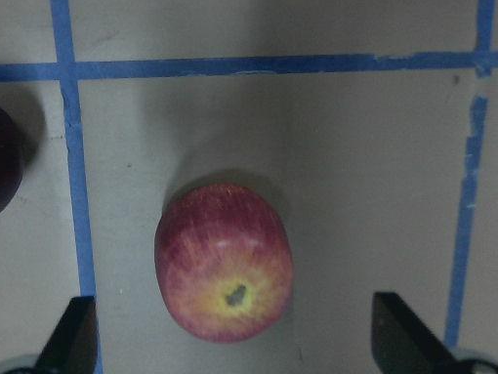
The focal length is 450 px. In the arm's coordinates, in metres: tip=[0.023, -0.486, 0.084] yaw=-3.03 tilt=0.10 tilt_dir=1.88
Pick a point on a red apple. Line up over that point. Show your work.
Red apple: at (223, 251)
Going straight down, the gripper lands at: (219, 233)
Offset right in the picture ≈ 0.001 m
Offset up in the picture ≈ -0.008 m
Picture right, in the arm's axes = (cos(yaw), sin(yaw)) = (cos(-3.03), sin(-3.03)) = (-0.994, -0.111)
Picture up, in the arm's axes = (-sin(yaw), cos(yaw)) = (0.111, -0.994)
Move = offset right · picture right + offset up · picture up = 0.001 · (-0.994, -0.111) + (-0.008) · (0.111, -0.994) = (-0.002, 0.008) m
Target = tip + move = (0.023, -0.486) + (-0.002, 0.008) = (0.021, -0.478) m
Distance to move = √((-0.002)² + 0.008²) = 0.008 m
Lined up before moving (within 0.02 m)? 0.008 < 0.02, so yes
